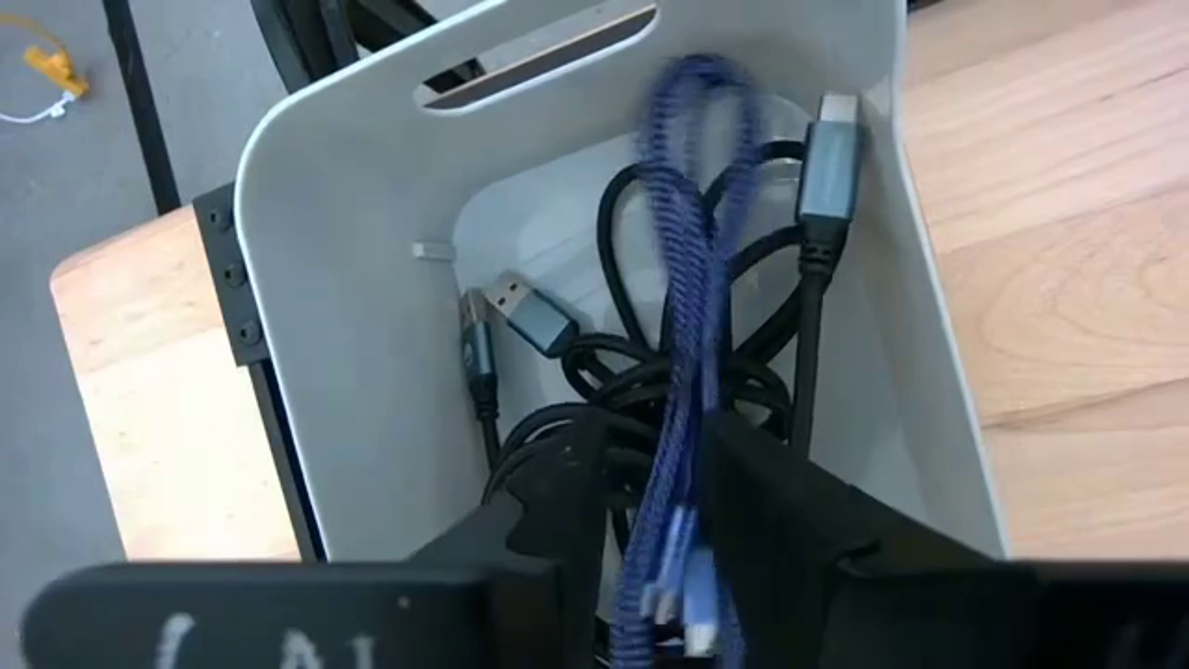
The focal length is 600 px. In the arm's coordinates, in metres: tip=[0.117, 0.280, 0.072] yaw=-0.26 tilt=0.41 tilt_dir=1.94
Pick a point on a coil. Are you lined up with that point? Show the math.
Coil: pixel (680, 400)
Going straight down, the gripper lands at: (680, 415)
Offset right in the image ≈ 0.000 m
Offset up in the image ≈ 0.003 m
Image right, in the arm's axes = (cos(yaw), sin(yaw)) = (cos(-0.26), sin(-0.26)) = (0.966, -0.257)
Image up, in the arm's axes = (-sin(yaw), cos(yaw)) = (0.257, 0.966)
Move = offset right * image right + offset up * image up = 0.000 * (0.966, -0.257) + 0.003 * (0.257, 0.966) = (0.001, 0.003) m
Goal = tip + move = (0.117, 0.280) + (0.001, 0.003) = (0.118, 0.283) m
Distance to move = sqrt(0.001^2 + 0.003^2) = 0.003 m
Lined up (within 0.02 m)? 0.003 < 0.02, so yes
